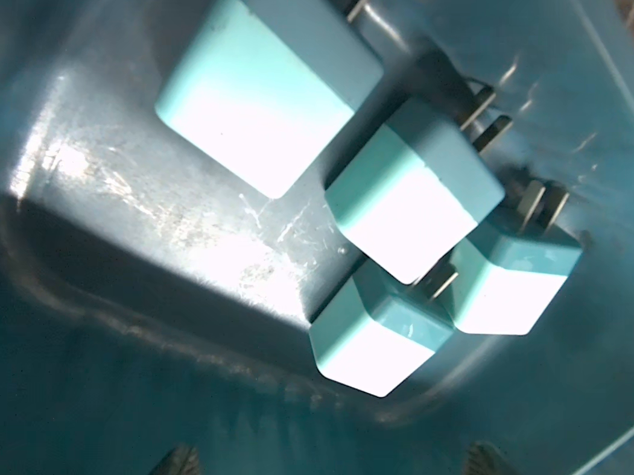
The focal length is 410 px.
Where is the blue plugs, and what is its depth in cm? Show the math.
Position in the image: (258, 93)
Edges: (210, 156), (326, 2)
Size in the image = sqrt((326 - 210)^2 + (156 - 2)^2) = 193 px
Actual size: about 4.4 cm
Depth = focal length * actual size / size in the image = 410 * 4.4 / 193 = 9.3 cm
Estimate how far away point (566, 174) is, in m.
0.148
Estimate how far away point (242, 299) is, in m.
0.161
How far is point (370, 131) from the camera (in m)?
0.138
